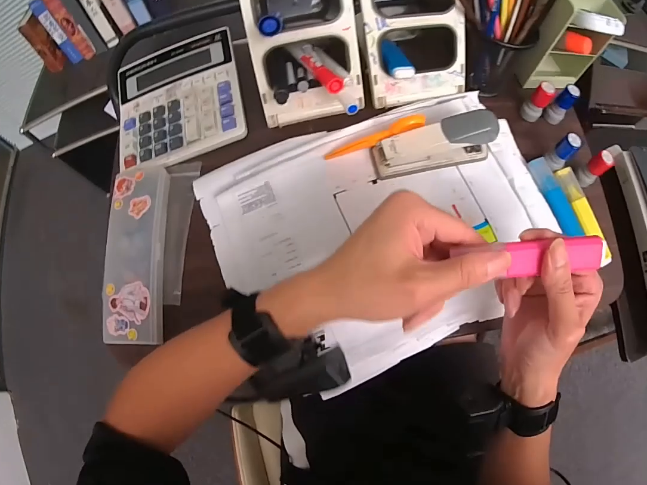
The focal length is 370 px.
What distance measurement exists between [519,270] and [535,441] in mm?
180

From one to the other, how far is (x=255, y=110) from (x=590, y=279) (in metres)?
0.372

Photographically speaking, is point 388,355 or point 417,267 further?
point 388,355

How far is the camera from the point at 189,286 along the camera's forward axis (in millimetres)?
350

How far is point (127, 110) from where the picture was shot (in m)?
0.399

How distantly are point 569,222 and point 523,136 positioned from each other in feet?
0.378

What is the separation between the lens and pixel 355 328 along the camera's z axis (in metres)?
0.314

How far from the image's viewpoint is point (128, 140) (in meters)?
0.385

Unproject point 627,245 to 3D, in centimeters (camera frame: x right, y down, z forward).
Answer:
(50.3, -0.5, 46.2)

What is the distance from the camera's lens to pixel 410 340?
1.033 feet

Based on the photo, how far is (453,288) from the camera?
8.11 inches

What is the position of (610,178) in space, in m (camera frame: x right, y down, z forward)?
(0.475, -0.119, 0.475)

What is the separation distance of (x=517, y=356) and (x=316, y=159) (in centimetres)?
26.1

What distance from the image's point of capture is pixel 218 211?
0.361m

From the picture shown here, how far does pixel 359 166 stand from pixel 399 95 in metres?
0.093

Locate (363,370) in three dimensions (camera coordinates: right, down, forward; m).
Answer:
(0.035, 0.116, 0.318)

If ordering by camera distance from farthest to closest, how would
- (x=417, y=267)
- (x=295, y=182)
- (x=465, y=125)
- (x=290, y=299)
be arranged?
(x=295, y=182) → (x=465, y=125) → (x=290, y=299) → (x=417, y=267)

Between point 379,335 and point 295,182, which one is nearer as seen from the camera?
point 379,335

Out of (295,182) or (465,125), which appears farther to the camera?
(295,182)

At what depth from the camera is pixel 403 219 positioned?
215 millimetres

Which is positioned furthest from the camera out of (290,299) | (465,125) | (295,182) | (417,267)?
(295,182)

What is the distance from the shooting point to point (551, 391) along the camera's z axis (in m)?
0.243

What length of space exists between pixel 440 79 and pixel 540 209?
6.95 inches
